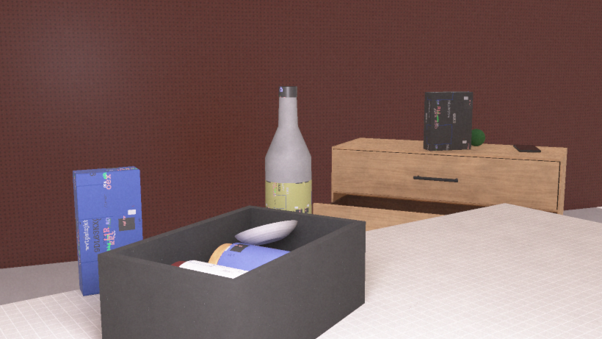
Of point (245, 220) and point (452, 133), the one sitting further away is point (452, 133).
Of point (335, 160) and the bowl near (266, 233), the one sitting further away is point (335, 160).
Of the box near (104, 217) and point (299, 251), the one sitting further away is the box near (104, 217).
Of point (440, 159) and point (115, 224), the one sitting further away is point (440, 159).
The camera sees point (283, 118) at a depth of 1029 millimeters.
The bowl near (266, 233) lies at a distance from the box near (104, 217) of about 256 millimeters.
